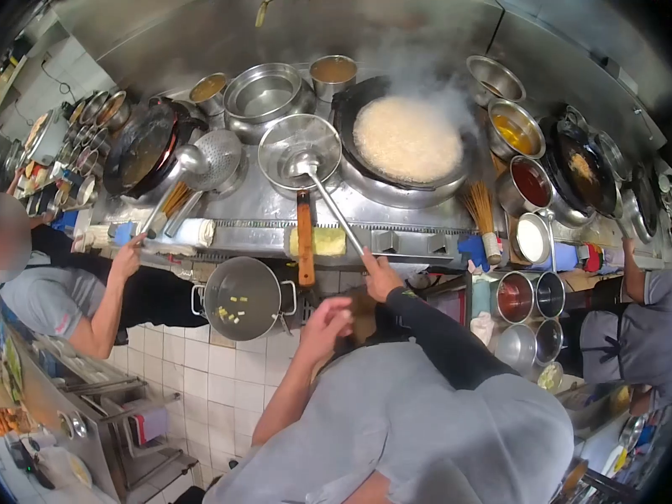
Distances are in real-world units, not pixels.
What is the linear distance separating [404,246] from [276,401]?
1.716 feet

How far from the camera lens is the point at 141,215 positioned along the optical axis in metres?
0.891

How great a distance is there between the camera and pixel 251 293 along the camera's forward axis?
967 mm

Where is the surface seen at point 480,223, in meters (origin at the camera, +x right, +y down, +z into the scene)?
(0.458, -0.089, 0.724)

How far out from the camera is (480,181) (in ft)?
2.511

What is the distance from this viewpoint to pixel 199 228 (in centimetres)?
72.8

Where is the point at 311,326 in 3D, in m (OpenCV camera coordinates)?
(-0.047, 0.147, 0.492)

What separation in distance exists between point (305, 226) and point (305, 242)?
0.051 m

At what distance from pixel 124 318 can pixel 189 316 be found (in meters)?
0.285

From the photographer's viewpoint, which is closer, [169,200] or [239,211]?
[169,200]

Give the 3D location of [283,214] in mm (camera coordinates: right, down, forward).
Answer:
(-177, -129, 862)

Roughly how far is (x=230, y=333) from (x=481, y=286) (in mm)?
882

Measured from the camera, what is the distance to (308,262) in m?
0.649

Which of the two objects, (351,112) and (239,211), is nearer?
(351,112)

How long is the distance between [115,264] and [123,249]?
5.0 cm

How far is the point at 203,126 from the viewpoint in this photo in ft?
2.977

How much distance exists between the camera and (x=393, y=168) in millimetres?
716

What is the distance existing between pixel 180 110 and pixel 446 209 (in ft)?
3.711

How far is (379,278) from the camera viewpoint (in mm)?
619

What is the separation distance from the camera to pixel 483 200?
746mm
